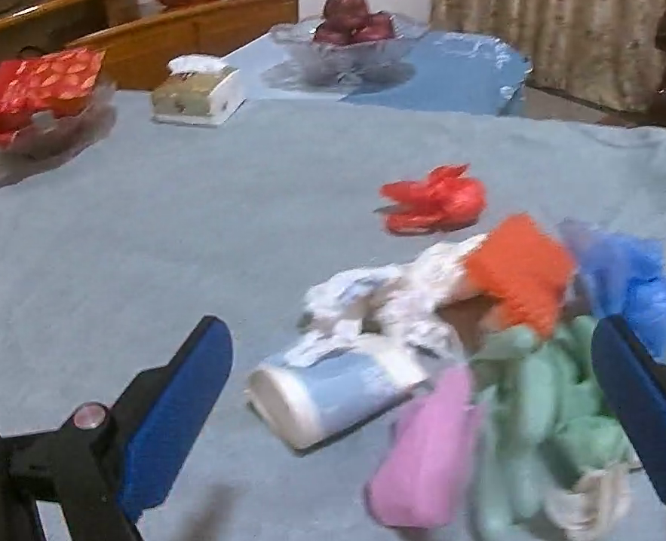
(1) When you look at this picture and think about how far things are from the camera, which would you say is nearer, the spot at pixel (x=353, y=129) or the spot at pixel (x=569, y=32)?
Solution: spot at pixel (x=353, y=129)
(2) Which is further off, the spot at pixel (x=308, y=232) or the spot at pixel (x=78, y=316)?
Solution: spot at pixel (x=308, y=232)
(3) Looking from the camera, how much further away is the spot at pixel (x=444, y=283) than the spot at pixel (x=137, y=400)? I need it in inches.
Solution: 8.8
(4) Please tell me the depth of the spot at pixel (x=500, y=120) as seen from the camera. I need it in inches.
Solution: 20.4
(5) Next, the distance between the spot at pixel (x=444, y=283) and the spot at pixel (x=308, y=232). I need it in inches.
Solution: 5.8
